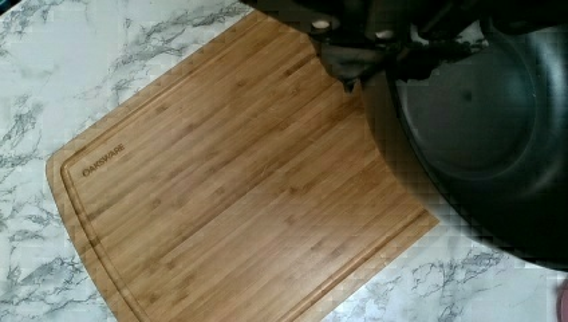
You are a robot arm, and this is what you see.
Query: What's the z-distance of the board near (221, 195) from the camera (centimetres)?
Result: Around 41.3 centimetres.
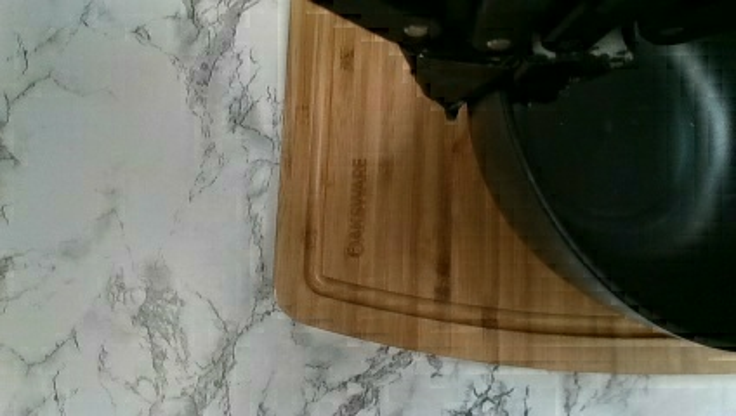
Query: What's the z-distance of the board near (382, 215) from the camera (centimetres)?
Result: Around 25.9 centimetres.
